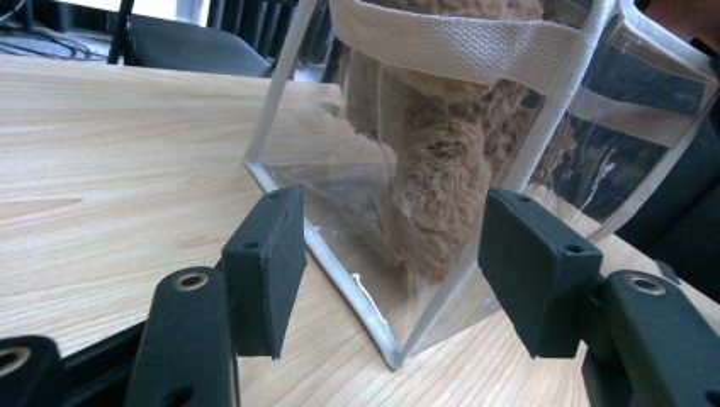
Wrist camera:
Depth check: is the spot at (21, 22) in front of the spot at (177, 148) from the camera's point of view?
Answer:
No
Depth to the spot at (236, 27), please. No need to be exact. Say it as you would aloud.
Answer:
Eighty-three inches
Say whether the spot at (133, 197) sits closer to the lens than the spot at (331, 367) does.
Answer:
No
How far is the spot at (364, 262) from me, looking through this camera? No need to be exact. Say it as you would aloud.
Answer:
Ten inches
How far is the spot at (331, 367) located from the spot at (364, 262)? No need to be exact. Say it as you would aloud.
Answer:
Three inches
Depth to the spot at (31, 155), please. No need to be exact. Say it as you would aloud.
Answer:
Nine inches
